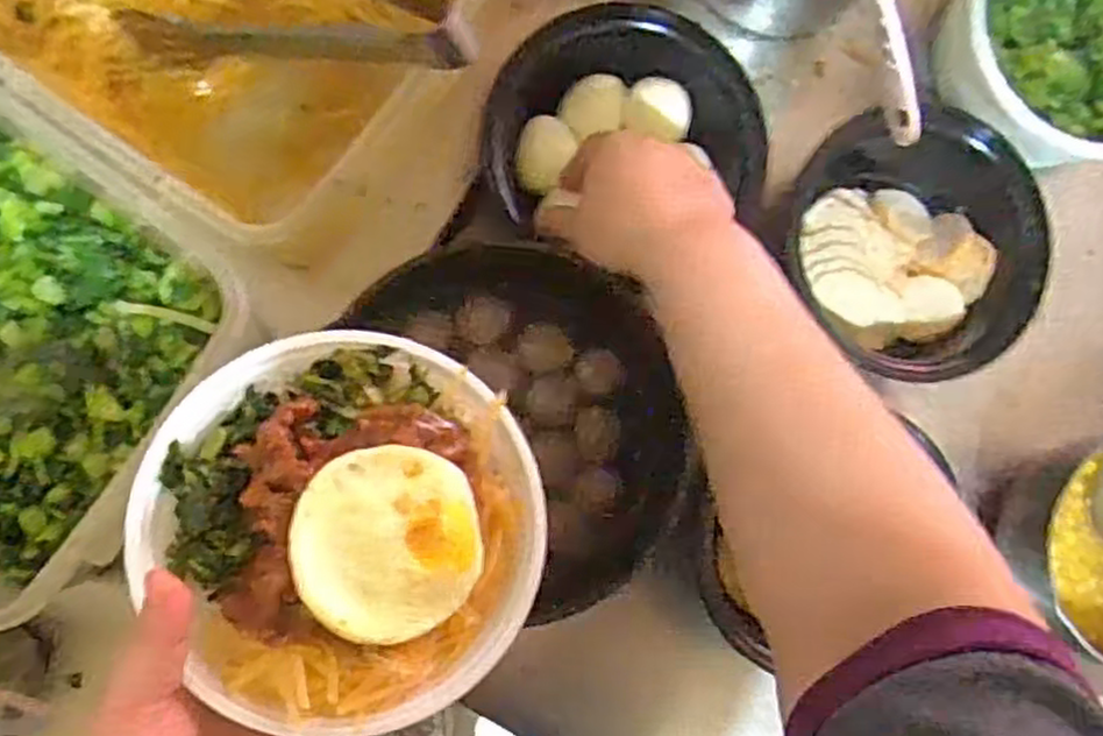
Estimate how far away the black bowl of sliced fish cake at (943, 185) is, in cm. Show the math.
Endpoints: (767, 239), (1052, 238)
Real span ~ 18.4 cm
Span in the image = sqrt((1052 - 767)**2 + (239 - 238)**2) = 285 px
Focal length ~ 840 px
Depth = focal length * real span / span in the image = 840 * 18.4 / 285 = 54.2 cm
